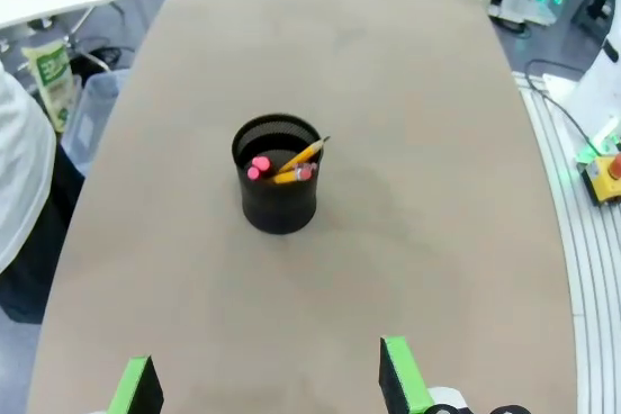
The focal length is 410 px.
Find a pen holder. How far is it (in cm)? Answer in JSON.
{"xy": [277, 195], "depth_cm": 36.2}
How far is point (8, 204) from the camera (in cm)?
49.1
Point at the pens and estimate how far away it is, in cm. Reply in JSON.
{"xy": [289, 167], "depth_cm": 35.6}
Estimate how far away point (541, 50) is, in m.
1.78
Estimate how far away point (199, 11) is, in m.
0.62
